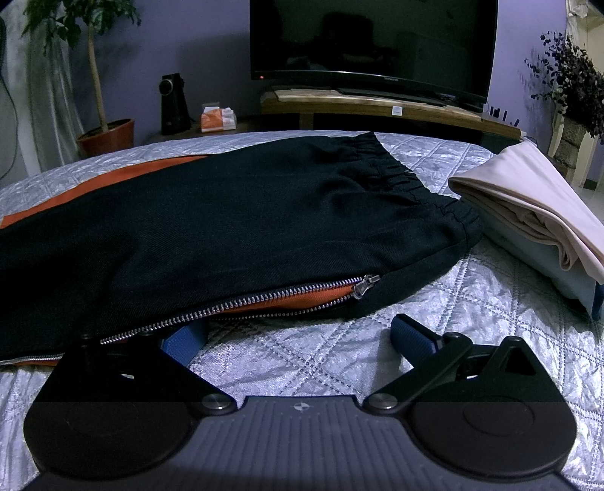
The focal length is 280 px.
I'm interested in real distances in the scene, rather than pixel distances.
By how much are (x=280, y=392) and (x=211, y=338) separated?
48 mm

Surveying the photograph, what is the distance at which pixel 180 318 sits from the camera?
0.106m

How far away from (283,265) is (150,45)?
133.5 cm

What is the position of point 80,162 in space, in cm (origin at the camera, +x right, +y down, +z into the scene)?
(-42.1, -17.6, 39.2)

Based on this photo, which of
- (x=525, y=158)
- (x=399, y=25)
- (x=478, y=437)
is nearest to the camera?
(x=478, y=437)

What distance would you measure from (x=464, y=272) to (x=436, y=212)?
47 mm

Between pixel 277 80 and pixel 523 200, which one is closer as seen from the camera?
pixel 523 200

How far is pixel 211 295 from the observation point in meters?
0.114

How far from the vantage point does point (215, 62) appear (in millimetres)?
962

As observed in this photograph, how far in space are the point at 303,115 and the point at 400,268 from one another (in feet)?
2.608

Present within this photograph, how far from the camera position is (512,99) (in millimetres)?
1149

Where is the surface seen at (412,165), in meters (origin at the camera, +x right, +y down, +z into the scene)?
(0.145, -0.120, 0.347)

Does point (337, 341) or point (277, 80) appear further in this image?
point (277, 80)

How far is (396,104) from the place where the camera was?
2.691ft

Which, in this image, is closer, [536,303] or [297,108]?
[536,303]

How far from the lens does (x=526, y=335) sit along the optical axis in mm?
137

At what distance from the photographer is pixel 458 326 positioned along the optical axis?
0.482 feet

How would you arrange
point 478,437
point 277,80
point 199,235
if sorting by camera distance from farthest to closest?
1. point 277,80
2. point 199,235
3. point 478,437

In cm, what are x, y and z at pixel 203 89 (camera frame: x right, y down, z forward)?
(-43.6, -72.0, 102.4)

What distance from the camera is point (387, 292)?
15.5cm

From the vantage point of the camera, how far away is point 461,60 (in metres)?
0.814

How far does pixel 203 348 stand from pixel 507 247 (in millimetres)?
240

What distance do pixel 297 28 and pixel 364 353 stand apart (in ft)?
3.270
